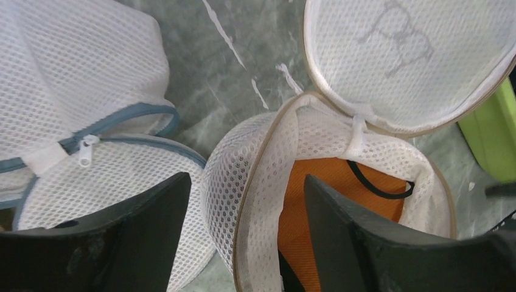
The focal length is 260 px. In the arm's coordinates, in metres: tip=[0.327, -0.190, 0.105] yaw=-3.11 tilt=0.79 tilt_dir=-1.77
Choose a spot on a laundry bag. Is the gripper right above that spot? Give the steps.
Laundry bag: at (411, 59)
Spot straight below the gripper: (246, 178)
Error right in the image ~ 0.136 m
Error up in the image ~ 0.080 m
Image right, in the arm's axes = (cos(yaw), sin(yaw)) = (cos(-3.11), sin(-3.11)) = (-1.000, -0.032)
Image up, in the arm's axes = (-sin(yaw), cos(yaw)) = (0.032, -1.000)
Move = error right * image right + error up * image up = 0.136 * (-1.000, -0.032) + 0.080 * (0.032, -1.000) = (-0.133, -0.084) m
Target = tip + move = (0.327, -0.190) + (-0.133, -0.084) = (0.194, -0.274) m
Distance to move = sqrt((-0.133)**2 + (-0.084)**2) = 0.157 m
Lined up (within 0.02 m)? 0.157 >= 0.02, so no
